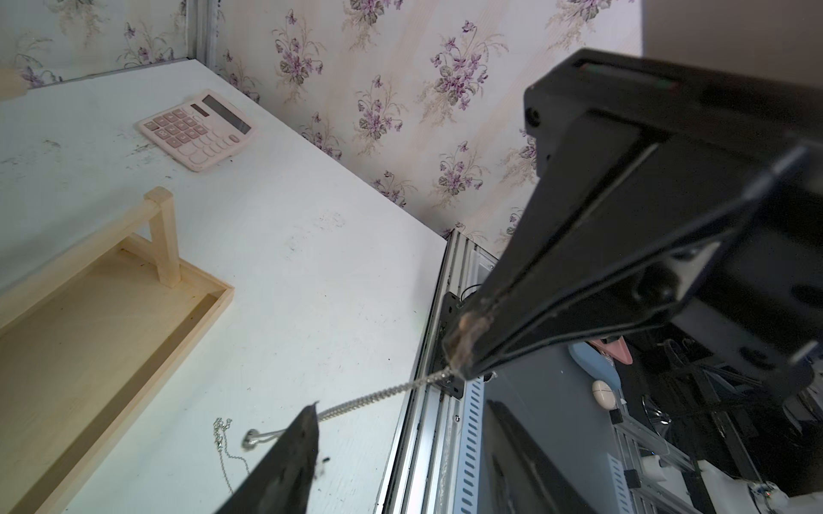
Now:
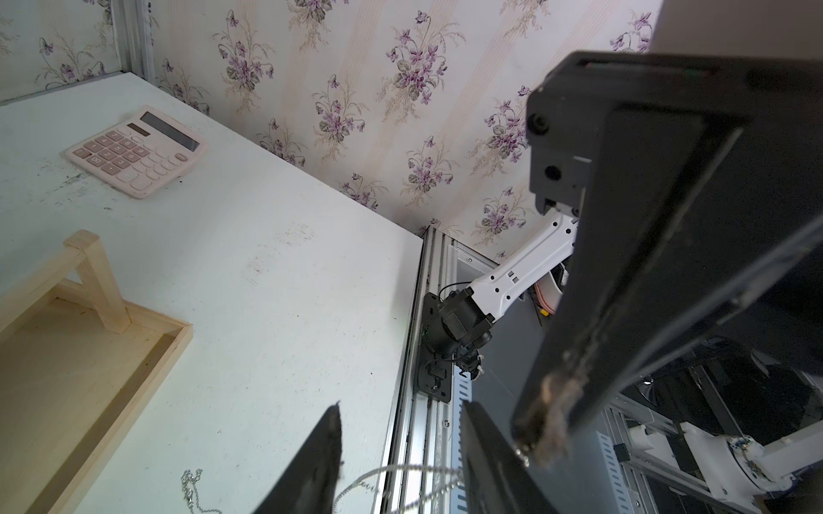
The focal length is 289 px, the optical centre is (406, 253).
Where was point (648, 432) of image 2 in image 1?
[662, 464]
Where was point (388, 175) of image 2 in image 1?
[419, 176]
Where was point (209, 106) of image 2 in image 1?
[260, 96]
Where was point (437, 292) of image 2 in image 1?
[457, 293]
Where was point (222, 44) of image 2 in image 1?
[279, 39]
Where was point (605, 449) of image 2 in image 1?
[615, 472]
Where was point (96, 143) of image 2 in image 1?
[164, 118]
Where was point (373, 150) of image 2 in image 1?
[408, 150]
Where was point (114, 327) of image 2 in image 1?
[167, 281]
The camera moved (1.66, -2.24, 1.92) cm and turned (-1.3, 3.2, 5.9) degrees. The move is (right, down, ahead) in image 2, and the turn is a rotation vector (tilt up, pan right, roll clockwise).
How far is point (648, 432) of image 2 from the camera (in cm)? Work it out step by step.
Match in image 1: (662, 464)
Lens distortion: small, but non-square pixels can throw off triangulation
Depth by eye: about 71.1 cm
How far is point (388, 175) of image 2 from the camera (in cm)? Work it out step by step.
Match in image 1: (419, 176)
Lens distortion: small
Corrected for the turn = (419, 176) rotated by (1.3, -3.2, -5.9) degrees = (395, 169)
Shift in x = 395 - 388 = 7 px, too small to triangulate
Depth by eye: about 71.2 cm
